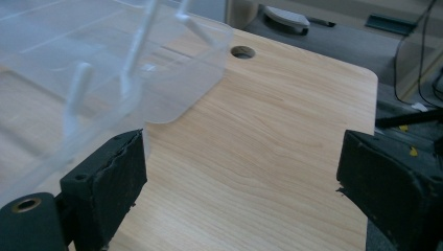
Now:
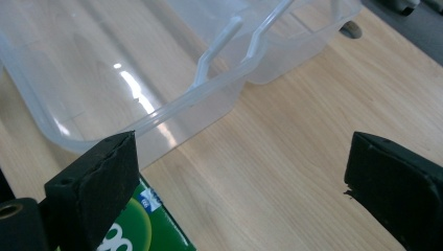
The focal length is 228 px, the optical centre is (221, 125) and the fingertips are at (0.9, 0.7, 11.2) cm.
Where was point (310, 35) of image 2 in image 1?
[191, 59]
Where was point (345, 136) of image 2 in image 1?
[268, 139]
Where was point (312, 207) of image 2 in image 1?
[259, 220]
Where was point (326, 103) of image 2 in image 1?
[241, 116]
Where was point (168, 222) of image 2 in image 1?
out of view
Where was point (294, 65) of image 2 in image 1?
[199, 94]
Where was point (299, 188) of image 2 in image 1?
[239, 207]
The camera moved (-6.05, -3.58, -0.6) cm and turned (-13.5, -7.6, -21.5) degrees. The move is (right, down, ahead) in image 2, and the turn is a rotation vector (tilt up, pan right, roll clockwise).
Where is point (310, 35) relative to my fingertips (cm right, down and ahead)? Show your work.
In image 1: (191, 59)
Lens distortion: small
Corrected for the turn = (191, 59) rotated by (13.5, 7.6, 21.5) degrees = (259, -5)
Parallax in x = 259 - 310 = -51 px
Pixels from centre = 259 - 221 = 38 px
Depth = (focal length * move right - pixels from centre * move ahead) / parallax = (228 * (-6.05) - 38 * (-0.6)) / (-51) = (-1379.4 - (-22.8)) / (-51) = -1356.6 / (-51) = 26.6 cm
Right of the camera ≈ 10.6 cm
Down from the camera ≈ -10.6 cm
Offset = (right, down, depth) - fingertips = (10.6, -10.6, 26.6) - (0.9, 0.7, 11.2) = (9.7, -11.3, 15.4) cm
Between the fingers? no
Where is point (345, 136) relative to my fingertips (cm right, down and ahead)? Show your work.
In image 1: (268, 139)
Lens distortion: small
Corrected for the turn = (268, 139) rotated by (13.5, 7.6, 21.5) degrees = (302, 109)
Parallax in x = 302 - 345 = -43 px
Pixels from centre = 302 - 221 = 81 px
Depth = (focal length * move right - pixels from centre * move ahead) / parallax = (228 * (-6.05) - 81 * (-0.6)) / (-43) = (-1379.4 - (-48.6)) / (-43) = -1330.8 / (-43) = 30.9 cm
Right of the camera ≈ 17.0 cm
Down from the camera ≈ 1.5 cm
Offset = (right, down, depth) - fingertips = (17.0, 1.5, 30.9) - (0.9, 0.7, 11.2) = (16.1, 0.8, 19.7) cm
Between the fingers? no
